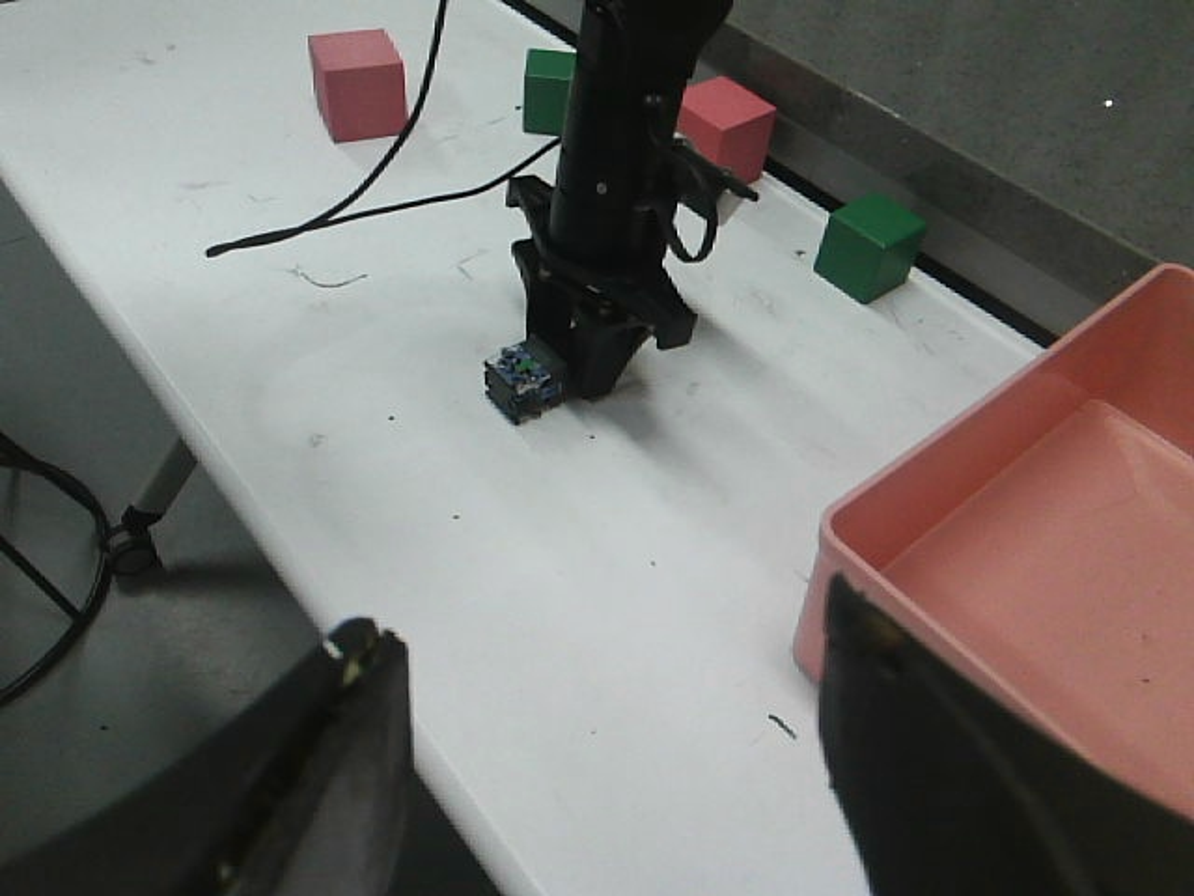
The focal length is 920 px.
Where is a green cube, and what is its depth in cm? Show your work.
Pixel: (872, 238)
Endpoints: (845, 292), (891, 200)
Size in pixels = √((891 − 845)² + (292 − 200)²) = 103 px
Actual size ≈ 6.8 cm
Distance from the camera = focal length × actual size / size in pixels = 920 × 6.8 / 103 = 60.7 cm
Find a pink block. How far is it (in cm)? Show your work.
Pixel: (359, 70)
Endpoints: (316, 90), (403, 78)
Size in pixels = √((403 − 316)² + (90 − 78)²) = 88 px
Actual size ≈ 6.5 cm
Distance from the camera = focal length × actual size / size in pixels = 920 × 6.5 / 88 = 68.0 cm
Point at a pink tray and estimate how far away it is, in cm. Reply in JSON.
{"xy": [1027, 540], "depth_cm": 50.3}
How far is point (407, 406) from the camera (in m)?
0.538
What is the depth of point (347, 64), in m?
0.684
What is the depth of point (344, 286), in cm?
60.5
